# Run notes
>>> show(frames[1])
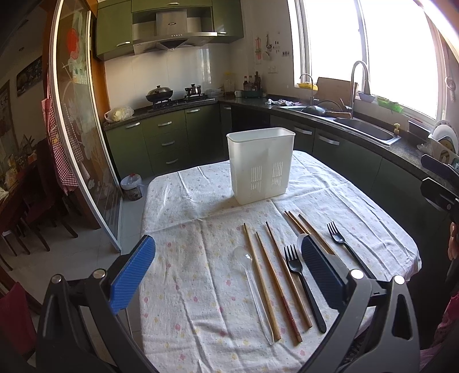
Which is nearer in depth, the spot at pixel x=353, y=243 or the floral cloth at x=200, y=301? the floral cloth at x=200, y=301
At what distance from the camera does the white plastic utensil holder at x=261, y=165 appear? 370 millimetres
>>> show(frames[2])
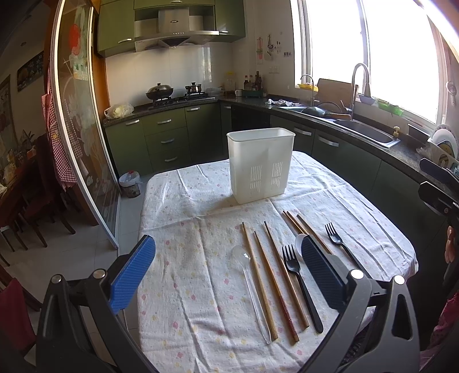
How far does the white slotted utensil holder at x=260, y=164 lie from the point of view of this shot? 371 millimetres
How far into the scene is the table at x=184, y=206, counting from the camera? 421 millimetres
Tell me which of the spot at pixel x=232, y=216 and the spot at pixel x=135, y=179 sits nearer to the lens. the spot at pixel x=232, y=216
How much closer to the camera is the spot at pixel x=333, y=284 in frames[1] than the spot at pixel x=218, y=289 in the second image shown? 185 millimetres
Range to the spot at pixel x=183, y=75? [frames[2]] 1952 millimetres
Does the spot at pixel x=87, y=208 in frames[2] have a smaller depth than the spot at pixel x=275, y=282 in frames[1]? no
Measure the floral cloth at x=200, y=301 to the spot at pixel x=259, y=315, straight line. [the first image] 93 millimetres
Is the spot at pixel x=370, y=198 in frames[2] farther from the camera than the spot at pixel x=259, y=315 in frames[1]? yes
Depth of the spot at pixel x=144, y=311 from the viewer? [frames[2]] 205 millimetres
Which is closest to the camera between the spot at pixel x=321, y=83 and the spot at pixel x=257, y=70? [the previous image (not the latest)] the spot at pixel x=321, y=83
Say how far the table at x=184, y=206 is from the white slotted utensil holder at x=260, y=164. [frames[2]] 207 millimetres
